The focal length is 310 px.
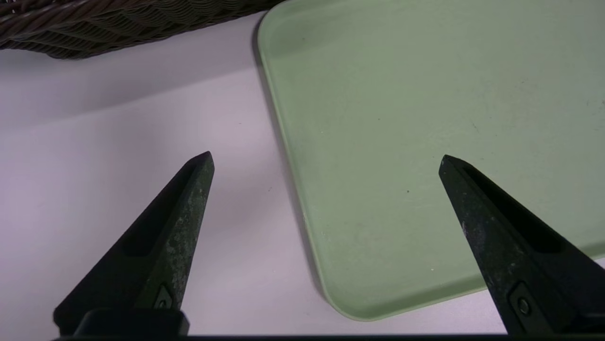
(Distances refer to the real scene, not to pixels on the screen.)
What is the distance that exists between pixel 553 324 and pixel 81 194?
1.012 ft

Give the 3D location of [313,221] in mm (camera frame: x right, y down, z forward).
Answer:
(9, 40, 249)

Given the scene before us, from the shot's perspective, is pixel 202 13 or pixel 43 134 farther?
pixel 43 134

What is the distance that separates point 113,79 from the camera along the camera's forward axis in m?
0.266

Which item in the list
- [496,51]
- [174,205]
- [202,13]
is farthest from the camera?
[496,51]

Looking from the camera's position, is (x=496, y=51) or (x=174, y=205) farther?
(x=496, y=51)

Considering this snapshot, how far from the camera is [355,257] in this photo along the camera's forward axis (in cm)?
24.6

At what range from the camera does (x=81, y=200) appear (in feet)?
0.838

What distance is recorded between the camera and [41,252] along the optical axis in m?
0.251

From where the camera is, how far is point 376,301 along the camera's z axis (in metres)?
0.242

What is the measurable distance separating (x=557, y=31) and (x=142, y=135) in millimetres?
370

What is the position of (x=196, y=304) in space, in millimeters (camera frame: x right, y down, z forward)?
(-85, 106, 245)

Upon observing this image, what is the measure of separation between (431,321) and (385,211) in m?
0.093

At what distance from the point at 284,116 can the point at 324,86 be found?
4.3cm

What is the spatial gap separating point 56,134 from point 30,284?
0.127m

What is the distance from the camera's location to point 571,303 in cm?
6.3

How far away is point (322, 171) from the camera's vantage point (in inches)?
9.97

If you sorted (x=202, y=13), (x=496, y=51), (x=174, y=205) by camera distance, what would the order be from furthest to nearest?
(x=496, y=51)
(x=202, y=13)
(x=174, y=205)

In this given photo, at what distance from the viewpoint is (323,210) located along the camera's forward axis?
25.0 centimetres

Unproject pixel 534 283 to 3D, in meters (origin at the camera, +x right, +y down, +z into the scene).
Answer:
(0.056, 0.027, 0.073)

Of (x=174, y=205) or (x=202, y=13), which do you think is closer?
(x=174, y=205)

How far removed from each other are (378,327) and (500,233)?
189mm

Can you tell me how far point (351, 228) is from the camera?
0.248 metres
